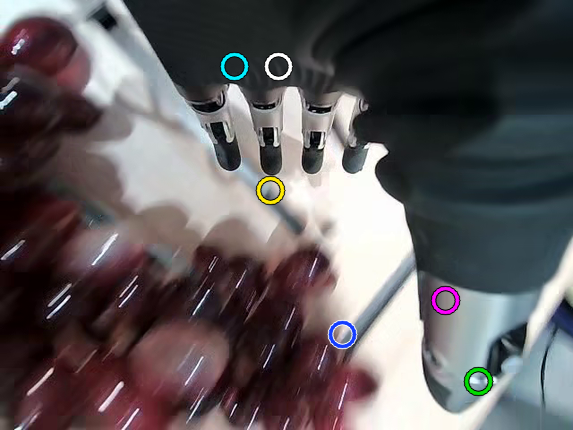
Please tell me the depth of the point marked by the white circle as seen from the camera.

6.5 cm.

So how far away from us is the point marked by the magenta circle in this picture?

6.9 cm.

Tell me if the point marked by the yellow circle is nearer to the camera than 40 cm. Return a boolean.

True

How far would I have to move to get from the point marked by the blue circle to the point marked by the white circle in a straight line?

16.9 cm.

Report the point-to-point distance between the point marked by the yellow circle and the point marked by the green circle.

15.2 cm.

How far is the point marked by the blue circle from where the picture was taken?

19.0 cm.

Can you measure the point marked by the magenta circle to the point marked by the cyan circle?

7.7 cm.

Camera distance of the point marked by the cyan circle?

6.9 cm.

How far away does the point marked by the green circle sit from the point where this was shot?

7.5 cm.

